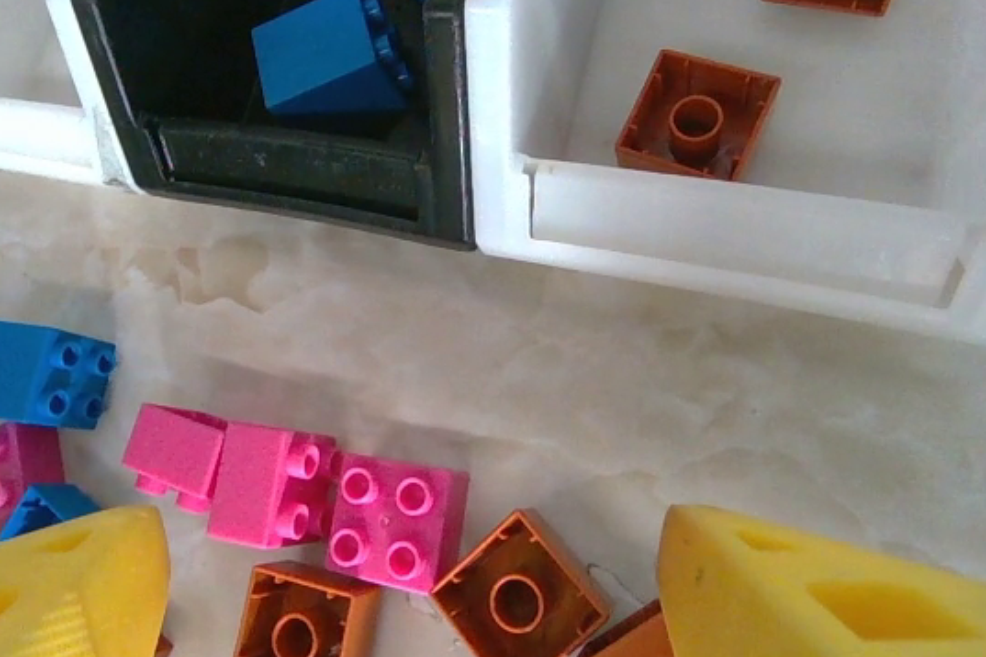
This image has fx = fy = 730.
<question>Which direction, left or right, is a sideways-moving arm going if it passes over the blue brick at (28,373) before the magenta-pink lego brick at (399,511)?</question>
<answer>right</answer>
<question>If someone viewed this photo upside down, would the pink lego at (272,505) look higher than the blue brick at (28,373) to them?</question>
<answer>yes</answer>
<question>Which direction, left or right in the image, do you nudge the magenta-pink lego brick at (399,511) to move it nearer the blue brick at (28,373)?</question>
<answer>left</answer>
